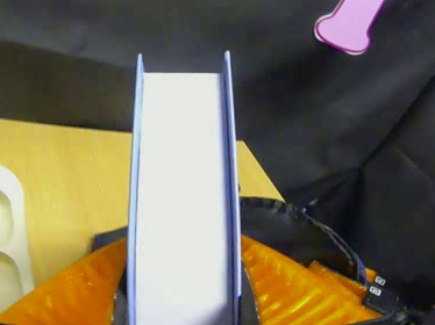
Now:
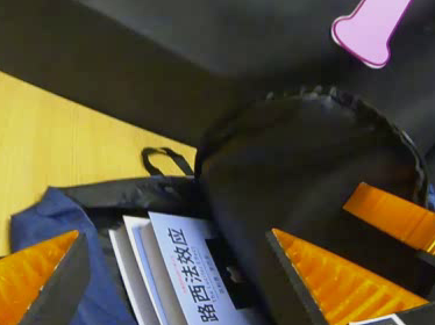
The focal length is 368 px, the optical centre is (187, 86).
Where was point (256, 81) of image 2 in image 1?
[247, 80]
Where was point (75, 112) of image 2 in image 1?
[89, 140]
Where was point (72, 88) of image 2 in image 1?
[81, 119]
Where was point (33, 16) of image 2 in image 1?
[30, 70]
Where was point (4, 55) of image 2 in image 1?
[10, 107]
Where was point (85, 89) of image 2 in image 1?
[93, 118]
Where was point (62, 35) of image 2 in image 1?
[62, 80]
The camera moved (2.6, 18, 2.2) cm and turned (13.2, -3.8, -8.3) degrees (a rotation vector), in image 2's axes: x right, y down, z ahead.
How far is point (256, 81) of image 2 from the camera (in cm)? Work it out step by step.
Match in image 1: (247, 80)
Lens distortion: small
Corrected for the turn = (247, 80) rotated by (-13.2, 3.8, 8.3) degrees = (268, 177)
Disparity in y = 177 - 81 = 96 px
Pixels from centre = 177 - 86 = 91 px
Depth = (focal length × move down - pixels from centre × move ahead) / disparity = (368 × 18 - 91 × 2.2) / 96 = (6624 - 200.2) / 96 = 6423.8 / 96 = 66.9 cm
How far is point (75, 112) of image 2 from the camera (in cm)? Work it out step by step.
Match in image 1: (89, 140)
Lens distortion: too large to triangulate
Depth by eye ≈ 58.0 cm
